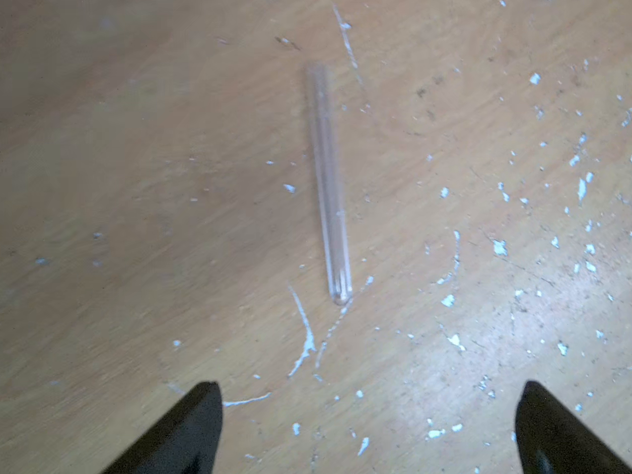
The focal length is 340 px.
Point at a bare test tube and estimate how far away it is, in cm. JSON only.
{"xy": [318, 92], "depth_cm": 23.3}
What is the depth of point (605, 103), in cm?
24.7
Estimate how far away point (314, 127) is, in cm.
23.2
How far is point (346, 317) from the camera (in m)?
0.227
